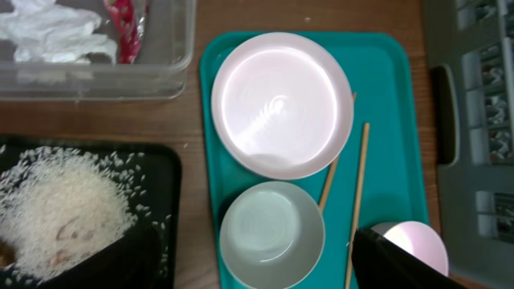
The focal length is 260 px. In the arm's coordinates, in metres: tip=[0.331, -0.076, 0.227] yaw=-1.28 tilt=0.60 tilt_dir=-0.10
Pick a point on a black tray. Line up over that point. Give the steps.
Black tray: pixel (159, 161)
Spot straight below the gripper: (210, 190)
Offset right in the picture ~ -0.059 m
Offset up in the picture ~ 0.032 m
Picture right, in the arm's axes = (cos(yaw), sin(yaw)) = (cos(-1.28), sin(-1.28)) = (0.287, -0.958)
Picture up, in the arm's axes = (-sin(yaw), cos(yaw)) = (0.958, 0.287)
Move = offset right * picture right + offset up * picture up = -0.059 * (0.287, -0.958) + 0.032 * (0.958, 0.287) = (0.014, 0.066) m
Goal = tip + move = (0.331, -0.076) + (0.014, 0.066) = (0.345, -0.010) m
Distance to move = sqrt(0.014**2 + 0.066**2) = 0.067 m
Lined up to begin with (within 0.02 m)? 0.067 >= 0.02, so no
